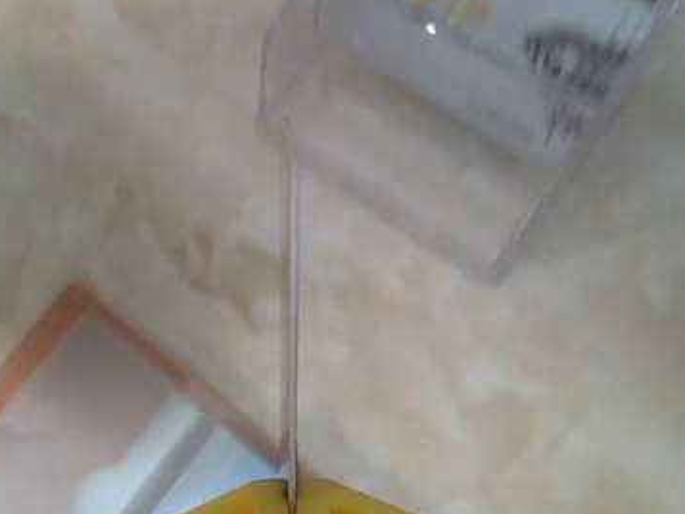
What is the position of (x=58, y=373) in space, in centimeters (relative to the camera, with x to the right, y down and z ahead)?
(-10.4, 4.2, 27.0)

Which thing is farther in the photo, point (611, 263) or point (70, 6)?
point (70, 6)

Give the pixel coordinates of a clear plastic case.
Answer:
(494, 56)

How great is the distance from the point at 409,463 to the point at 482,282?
0.215 ft

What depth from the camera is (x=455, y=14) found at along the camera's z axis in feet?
0.791

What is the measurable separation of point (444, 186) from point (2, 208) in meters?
0.169

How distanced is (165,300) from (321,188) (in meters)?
0.070

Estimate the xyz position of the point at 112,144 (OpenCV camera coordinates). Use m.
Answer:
(-0.089, -0.044, 0.286)

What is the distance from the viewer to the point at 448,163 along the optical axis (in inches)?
10.70

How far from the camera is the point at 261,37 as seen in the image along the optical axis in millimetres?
290

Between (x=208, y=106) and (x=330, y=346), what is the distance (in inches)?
4.06

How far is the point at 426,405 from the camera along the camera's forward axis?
0.258 meters

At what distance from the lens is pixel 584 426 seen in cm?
25.3

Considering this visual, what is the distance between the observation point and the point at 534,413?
255 mm

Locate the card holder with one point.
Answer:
(81,440)

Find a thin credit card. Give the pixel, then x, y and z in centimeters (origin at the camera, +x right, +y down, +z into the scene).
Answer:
[292,325], at (-1.8, 2.4, 26.5)

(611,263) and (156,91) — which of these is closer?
(611,263)

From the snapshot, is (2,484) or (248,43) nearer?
(2,484)

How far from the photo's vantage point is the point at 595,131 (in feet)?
0.866

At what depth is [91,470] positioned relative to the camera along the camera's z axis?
0.254 metres
